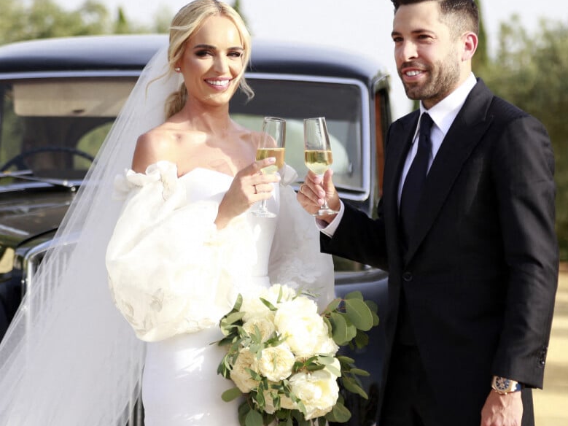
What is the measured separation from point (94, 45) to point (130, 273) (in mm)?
2449

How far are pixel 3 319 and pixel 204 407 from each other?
136 cm

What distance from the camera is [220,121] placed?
3.34 metres

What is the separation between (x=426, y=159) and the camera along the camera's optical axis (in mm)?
2918

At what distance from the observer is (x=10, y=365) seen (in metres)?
3.77

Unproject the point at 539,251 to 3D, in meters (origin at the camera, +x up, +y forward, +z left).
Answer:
(-0.10, 2.63, -0.66)

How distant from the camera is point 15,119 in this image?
523cm

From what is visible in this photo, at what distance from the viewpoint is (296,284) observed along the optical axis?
3.35 meters

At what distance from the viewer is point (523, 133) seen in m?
2.72

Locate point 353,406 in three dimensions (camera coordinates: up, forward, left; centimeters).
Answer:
(-71, 376, -26)

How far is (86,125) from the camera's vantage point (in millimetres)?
5158

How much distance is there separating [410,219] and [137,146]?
93 cm

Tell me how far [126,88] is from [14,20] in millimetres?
21454

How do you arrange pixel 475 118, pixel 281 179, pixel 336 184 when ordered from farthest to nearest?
pixel 336 184
pixel 281 179
pixel 475 118

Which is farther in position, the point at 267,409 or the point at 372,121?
the point at 372,121

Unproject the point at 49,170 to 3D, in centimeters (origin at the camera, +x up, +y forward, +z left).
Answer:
(21, 507, 115)

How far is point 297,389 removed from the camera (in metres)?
2.96

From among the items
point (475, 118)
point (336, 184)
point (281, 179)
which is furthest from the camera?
point (336, 184)

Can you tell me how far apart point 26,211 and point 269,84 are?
1293mm

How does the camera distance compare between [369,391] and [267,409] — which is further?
[369,391]

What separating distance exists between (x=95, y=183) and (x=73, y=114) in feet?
5.05

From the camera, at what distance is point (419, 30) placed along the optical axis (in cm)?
282

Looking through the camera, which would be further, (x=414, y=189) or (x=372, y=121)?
(x=372, y=121)
